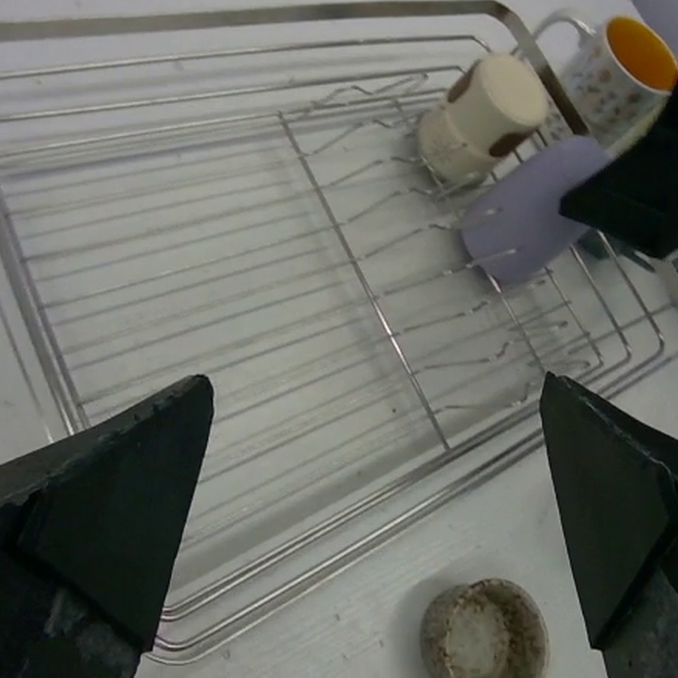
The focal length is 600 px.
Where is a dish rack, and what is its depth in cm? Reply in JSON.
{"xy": [196, 192], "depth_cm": 42.6}
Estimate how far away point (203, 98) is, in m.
0.458
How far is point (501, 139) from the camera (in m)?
0.446
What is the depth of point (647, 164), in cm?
31.9
